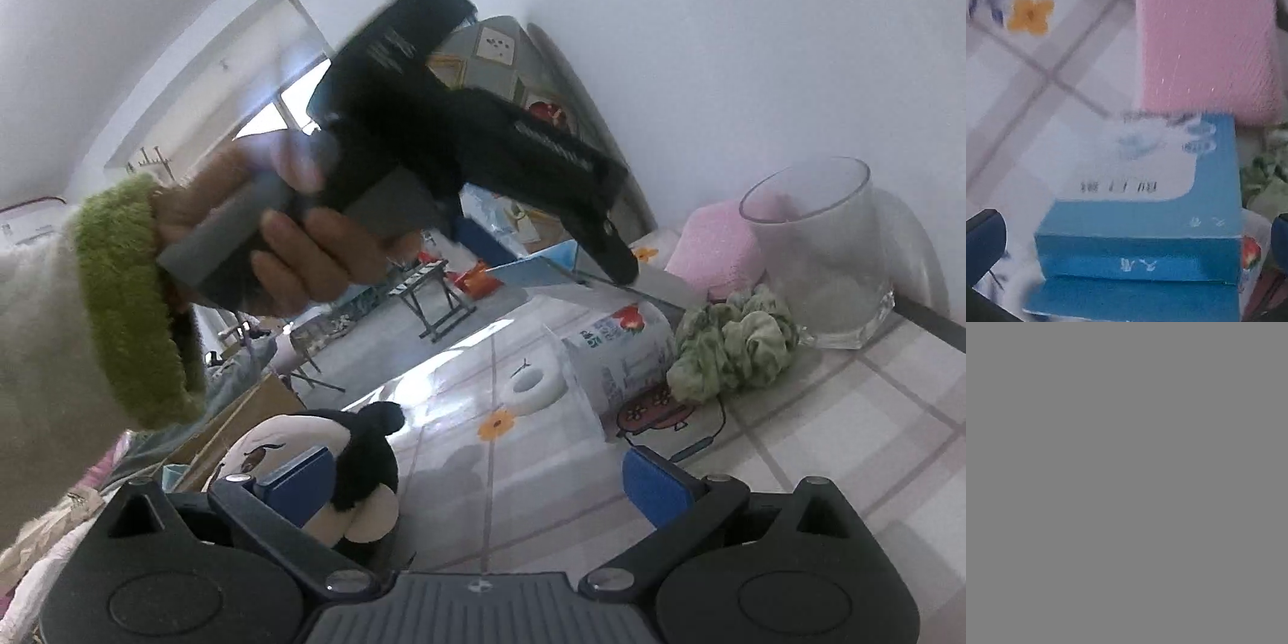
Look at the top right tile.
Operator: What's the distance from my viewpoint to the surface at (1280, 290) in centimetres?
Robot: 19.8 cm
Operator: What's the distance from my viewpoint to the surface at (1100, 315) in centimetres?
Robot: 11.5 cm
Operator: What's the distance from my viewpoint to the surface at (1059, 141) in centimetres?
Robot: 23.4 cm
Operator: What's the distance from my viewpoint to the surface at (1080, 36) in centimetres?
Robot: 24.7 cm
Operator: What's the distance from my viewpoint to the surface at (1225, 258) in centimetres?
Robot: 11.8 cm
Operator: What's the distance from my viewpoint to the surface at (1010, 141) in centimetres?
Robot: 23.7 cm
